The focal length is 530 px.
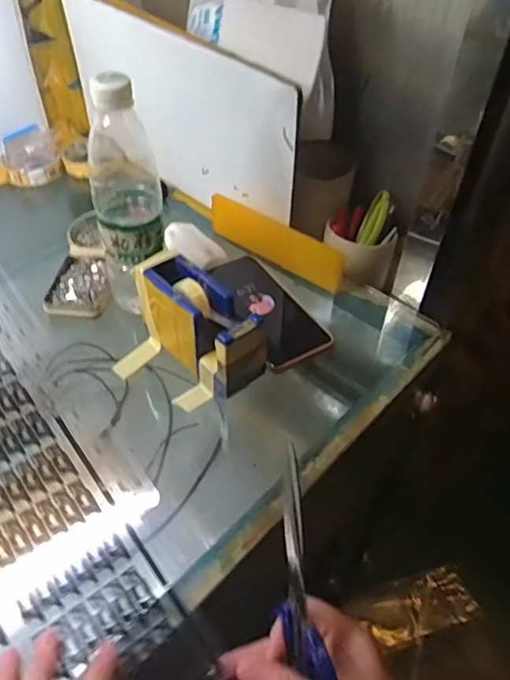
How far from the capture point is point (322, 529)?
1229 millimetres

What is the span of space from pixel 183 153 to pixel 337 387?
364 mm

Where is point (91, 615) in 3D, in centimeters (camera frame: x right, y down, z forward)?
(-10.9, 18.4, 35.5)

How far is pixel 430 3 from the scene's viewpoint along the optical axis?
49.7cm

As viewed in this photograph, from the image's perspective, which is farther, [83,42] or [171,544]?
[83,42]

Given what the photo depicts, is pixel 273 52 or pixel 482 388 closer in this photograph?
pixel 273 52

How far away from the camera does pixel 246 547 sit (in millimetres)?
401

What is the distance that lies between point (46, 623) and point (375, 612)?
0.924 metres

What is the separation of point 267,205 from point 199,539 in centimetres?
38.3

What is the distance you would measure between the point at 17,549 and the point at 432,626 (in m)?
1.000

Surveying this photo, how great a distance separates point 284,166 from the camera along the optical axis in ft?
1.851

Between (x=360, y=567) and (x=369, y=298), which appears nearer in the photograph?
(x=369, y=298)

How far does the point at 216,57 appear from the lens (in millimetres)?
552

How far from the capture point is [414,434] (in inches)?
45.19

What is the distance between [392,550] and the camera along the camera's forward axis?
1219mm

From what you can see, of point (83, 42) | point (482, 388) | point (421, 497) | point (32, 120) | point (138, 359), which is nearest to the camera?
point (138, 359)

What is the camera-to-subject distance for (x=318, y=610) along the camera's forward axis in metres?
0.339

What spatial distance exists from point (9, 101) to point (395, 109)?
55.8cm

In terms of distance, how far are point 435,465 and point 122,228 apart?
3.023 feet

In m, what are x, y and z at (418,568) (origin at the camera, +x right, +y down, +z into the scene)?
(0.369, 0.517, 1.205)

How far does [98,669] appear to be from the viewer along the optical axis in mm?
303

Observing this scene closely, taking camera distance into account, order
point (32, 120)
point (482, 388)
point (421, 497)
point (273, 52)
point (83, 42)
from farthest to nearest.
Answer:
1. point (421, 497)
2. point (482, 388)
3. point (32, 120)
4. point (83, 42)
5. point (273, 52)

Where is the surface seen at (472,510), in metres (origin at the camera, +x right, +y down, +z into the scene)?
(0.471, 0.369, 1.154)
